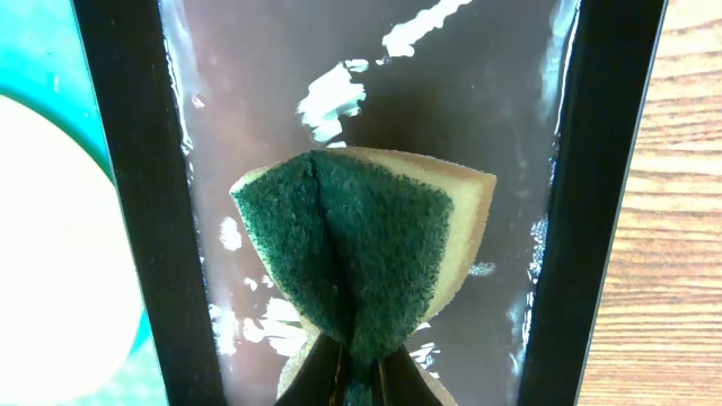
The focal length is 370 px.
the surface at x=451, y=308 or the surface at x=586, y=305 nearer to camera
the surface at x=586, y=305
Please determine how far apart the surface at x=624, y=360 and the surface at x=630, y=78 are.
about 15.3 cm
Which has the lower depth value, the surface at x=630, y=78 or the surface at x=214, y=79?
the surface at x=630, y=78
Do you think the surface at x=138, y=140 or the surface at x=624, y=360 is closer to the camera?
the surface at x=138, y=140
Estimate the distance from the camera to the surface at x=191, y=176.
about 17.8 cm
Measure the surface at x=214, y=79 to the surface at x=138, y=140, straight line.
about 4.2 cm
